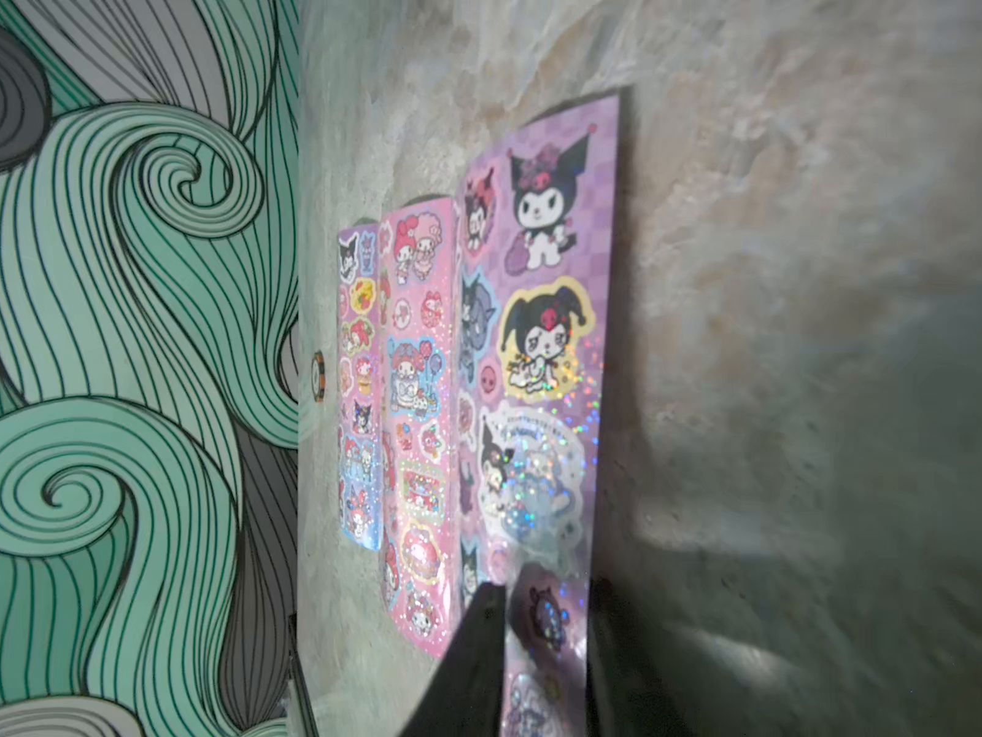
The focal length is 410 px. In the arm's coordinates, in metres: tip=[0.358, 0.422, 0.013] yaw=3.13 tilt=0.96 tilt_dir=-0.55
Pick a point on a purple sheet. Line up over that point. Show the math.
Purple sheet: pixel (541, 331)
Spot straight below the gripper: (538, 600)
Offset right in the image ≈ 0.004 m
Offset up in the image ≈ 0.057 m
Image right, in the arm's axes = (cos(yaw), sin(yaw)) = (cos(3.13), sin(3.13)) = (-1.000, 0.012)
Image up, in the arm's axes = (-sin(yaw), cos(yaw)) = (-0.012, -1.000)
Move = offset right × image right + offset up × image up = 0.004 × (-1.000, 0.012) + 0.057 × (-0.012, -1.000) = (-0.005, -0.057) m
New position = tip + move = (0.358, 0.422) + (-0.005, -0.057) = (0.353, 0.365) m
Distance to move = √((-0.005)² + (-0.057)²) = 0.057 m
Lined up before moving (within 0.02 m)? 0.057 ≥ 0.02, so no
